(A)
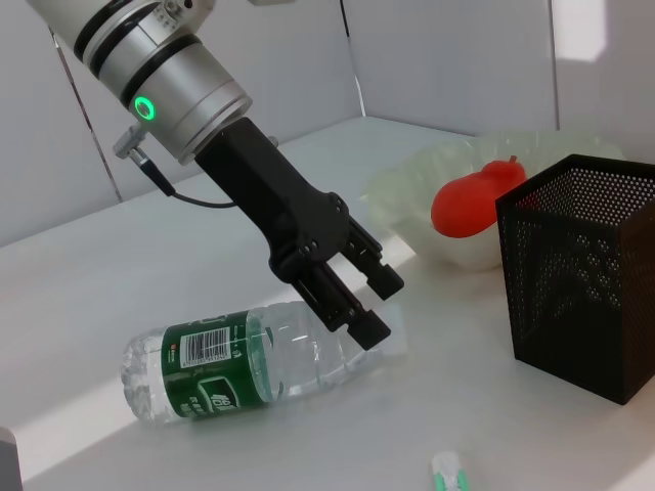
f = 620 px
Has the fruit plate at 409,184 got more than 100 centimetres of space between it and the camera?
No.
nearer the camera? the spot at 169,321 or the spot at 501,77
The spot at 169,321.
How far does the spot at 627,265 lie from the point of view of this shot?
About 29.9 centimetres.
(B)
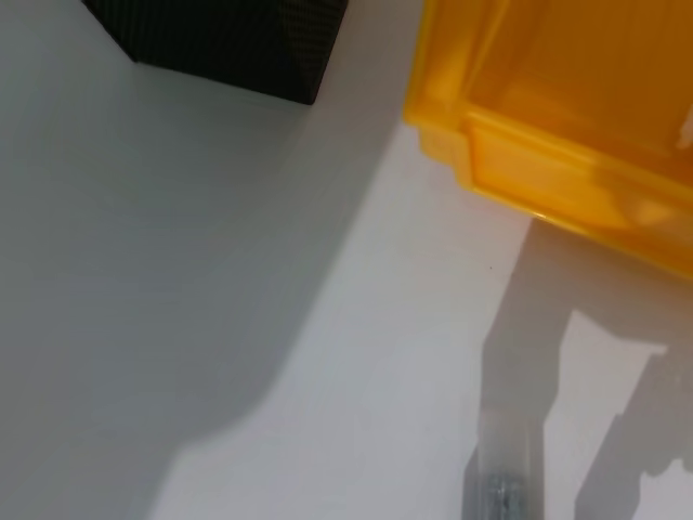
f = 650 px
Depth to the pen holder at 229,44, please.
About 20.2 centimetres.
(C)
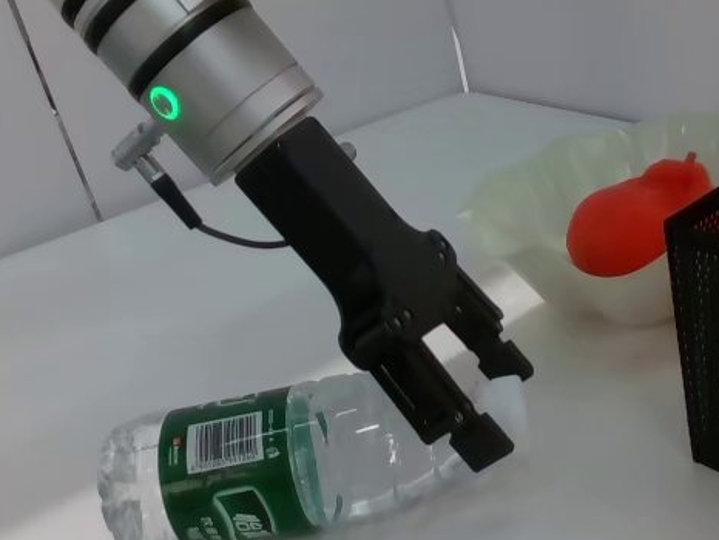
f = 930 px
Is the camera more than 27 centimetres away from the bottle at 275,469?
Yes.
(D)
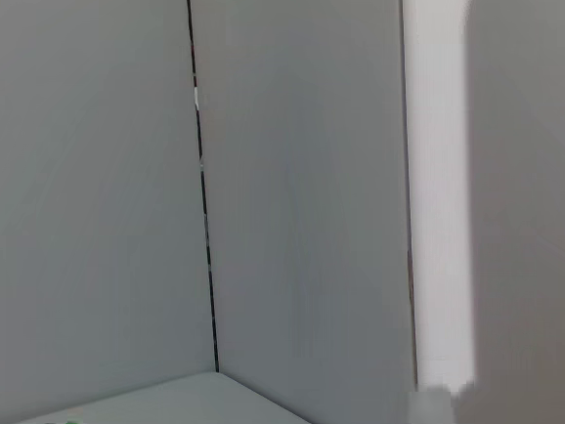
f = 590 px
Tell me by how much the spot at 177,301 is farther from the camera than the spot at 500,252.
About 39.0 centimetres.
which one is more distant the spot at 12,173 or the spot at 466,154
The spot at 12,173.
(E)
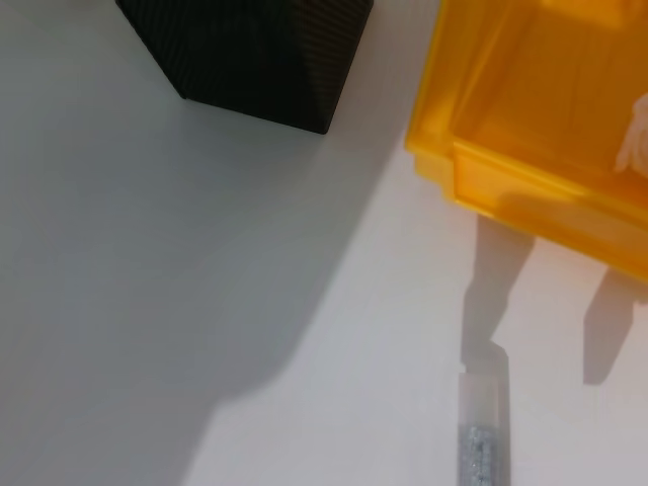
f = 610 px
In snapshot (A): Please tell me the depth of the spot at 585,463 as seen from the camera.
About 30.5 centimetres.
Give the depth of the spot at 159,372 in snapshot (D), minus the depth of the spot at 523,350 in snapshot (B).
61.3 centimetres.
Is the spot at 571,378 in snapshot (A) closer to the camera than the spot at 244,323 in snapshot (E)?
No.
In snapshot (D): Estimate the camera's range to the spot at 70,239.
About 73.7 centimetres.
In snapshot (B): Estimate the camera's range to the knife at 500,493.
About 19.1 centimetres.
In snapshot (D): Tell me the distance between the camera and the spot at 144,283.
About 79.2 centimetres.
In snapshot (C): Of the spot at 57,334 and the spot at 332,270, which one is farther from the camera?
The spot at 57,334.
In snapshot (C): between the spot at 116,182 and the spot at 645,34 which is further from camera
The spot at 116,182.
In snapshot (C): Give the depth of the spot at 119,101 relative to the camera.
About 85.5 centimetres.
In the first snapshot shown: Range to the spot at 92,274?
About 65.2 centimetres.
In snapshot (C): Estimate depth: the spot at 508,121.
About 86.4 centimetres.
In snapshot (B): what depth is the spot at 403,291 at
About 20.9 centimetres.
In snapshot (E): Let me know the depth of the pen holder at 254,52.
About 21.8 centimetres.
